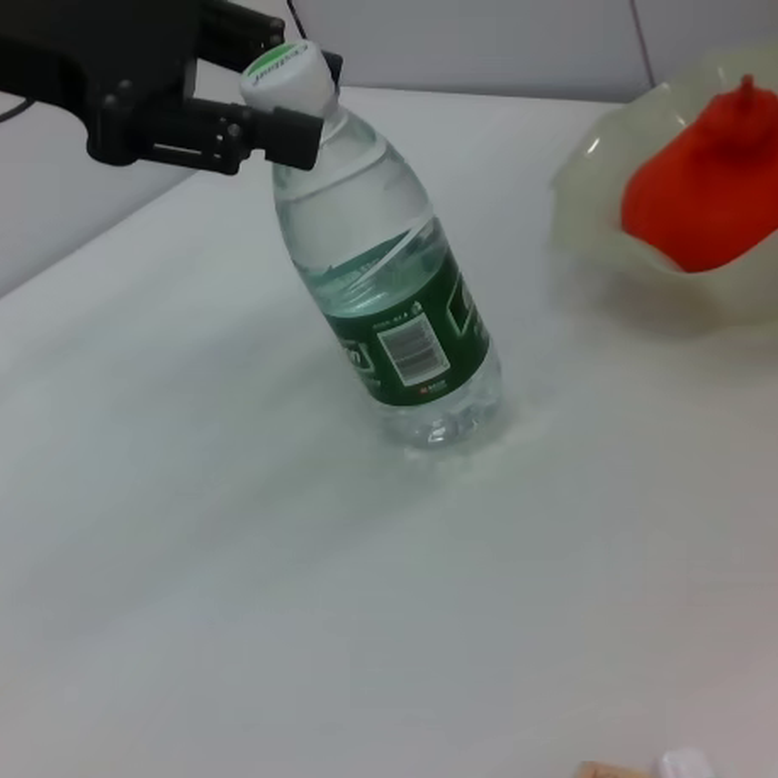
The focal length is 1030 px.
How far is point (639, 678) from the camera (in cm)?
33.0
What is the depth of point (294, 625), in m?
0.42
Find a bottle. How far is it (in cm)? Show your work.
Location: (366, 242)
Endpoints: (270, 50), (463, 435)
Size in pixels = √((463 − 270)² + (435 − 50)²) = 431 px
Real size ≈ 18.8 cm
Distance from the camera = focal length × real size ÷ size in pixels = 1030 × 18.8 ÷ 431 = 44.9 cm
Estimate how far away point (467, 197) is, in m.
0.68
